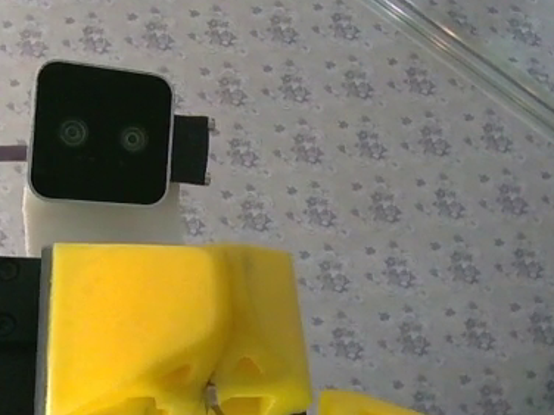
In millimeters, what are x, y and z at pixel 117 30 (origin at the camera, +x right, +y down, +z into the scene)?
(-224, -249, 789)

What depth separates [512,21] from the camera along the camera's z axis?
28.62 inches

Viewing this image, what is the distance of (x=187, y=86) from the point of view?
78.4cm

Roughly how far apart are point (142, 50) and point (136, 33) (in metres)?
0.028

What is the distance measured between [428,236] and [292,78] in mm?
282

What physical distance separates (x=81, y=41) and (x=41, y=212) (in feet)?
2.241

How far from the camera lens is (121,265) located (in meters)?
0.098

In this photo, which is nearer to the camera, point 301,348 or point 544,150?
point 301,348

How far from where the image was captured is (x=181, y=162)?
0.185 meters

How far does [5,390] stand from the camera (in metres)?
0.141

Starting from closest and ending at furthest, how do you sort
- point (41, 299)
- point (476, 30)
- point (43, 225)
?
point (41, 299) < point (43, 225) < point (476, 30)

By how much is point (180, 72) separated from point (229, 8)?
0.118 metres

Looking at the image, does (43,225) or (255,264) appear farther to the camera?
(43,225)

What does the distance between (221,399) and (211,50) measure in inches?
29.34

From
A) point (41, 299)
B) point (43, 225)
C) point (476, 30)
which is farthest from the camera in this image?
point (476, 30)

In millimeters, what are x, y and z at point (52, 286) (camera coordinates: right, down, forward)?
(-41, 14, 102)

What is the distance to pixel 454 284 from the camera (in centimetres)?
77.8

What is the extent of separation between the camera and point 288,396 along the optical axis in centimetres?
10.5

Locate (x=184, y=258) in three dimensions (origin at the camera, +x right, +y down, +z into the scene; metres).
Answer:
(-0.015, 0.008, 0.095)

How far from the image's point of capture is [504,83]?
0.805 meters

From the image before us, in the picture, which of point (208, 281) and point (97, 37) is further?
point (97, 37)

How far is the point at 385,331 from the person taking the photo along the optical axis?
759mm

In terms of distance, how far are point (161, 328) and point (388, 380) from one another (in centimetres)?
70.8
